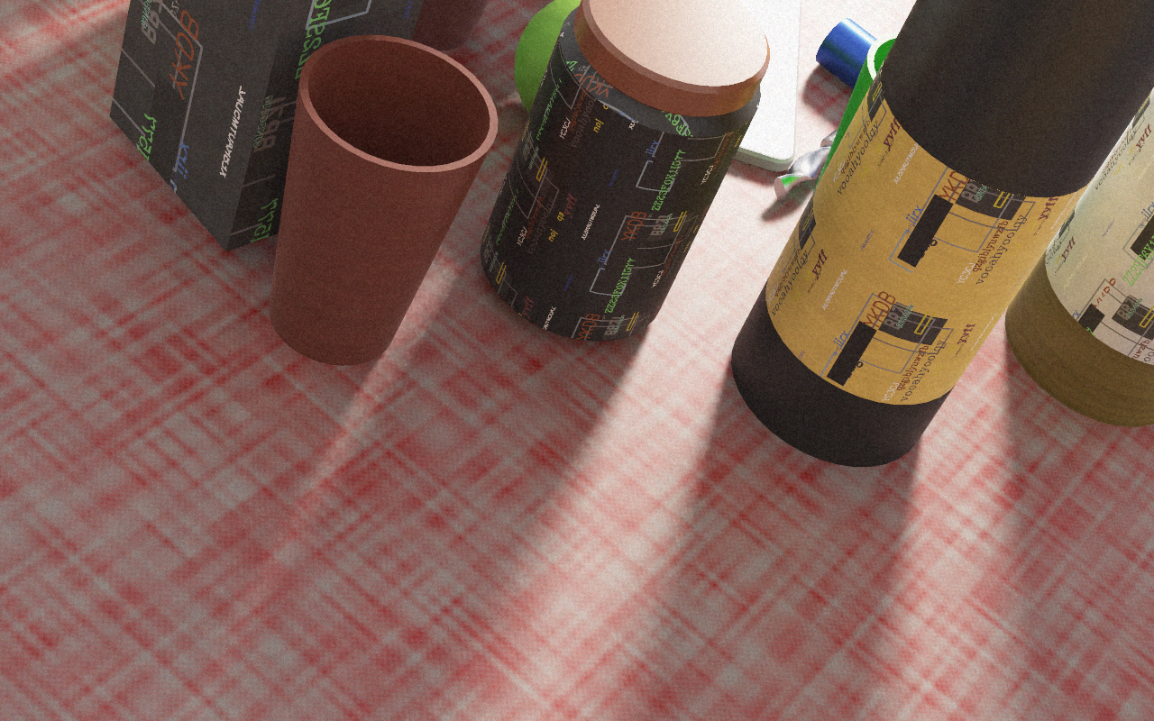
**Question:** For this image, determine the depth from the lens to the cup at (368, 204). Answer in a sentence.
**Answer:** The distance between the camera and the cup at (368, 204) comes out to 0.68m.

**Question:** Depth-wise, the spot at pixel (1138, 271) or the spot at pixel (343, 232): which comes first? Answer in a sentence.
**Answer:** When the spot at pixel (1138, 271) and the spot at pixel (343, 232) are compared by distance to the camera, the closer is the spot at pixel (343, 232).

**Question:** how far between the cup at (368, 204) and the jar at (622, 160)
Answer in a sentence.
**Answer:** The actual distance between the cup at (368, 204) and the jar at (622, 160) is close to 0.10m.

